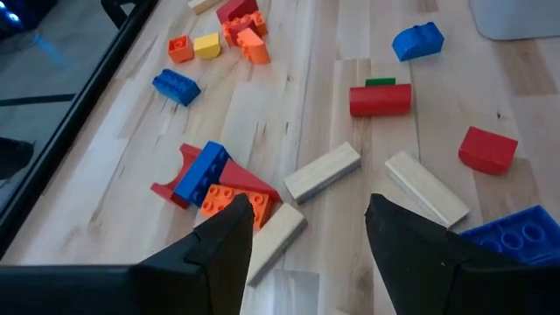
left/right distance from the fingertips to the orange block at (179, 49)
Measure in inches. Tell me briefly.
6.5 in to the left or so.

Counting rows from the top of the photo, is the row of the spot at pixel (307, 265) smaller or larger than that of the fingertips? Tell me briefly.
The row number is larger for the spot at pixel (307, 265).

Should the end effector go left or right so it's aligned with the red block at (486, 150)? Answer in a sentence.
I'd say right.

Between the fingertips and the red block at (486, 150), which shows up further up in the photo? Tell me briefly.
In the photo, the red block at (486, 150) appears further up.

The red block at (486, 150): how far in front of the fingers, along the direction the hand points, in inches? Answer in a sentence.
That'd be 5.3 in.

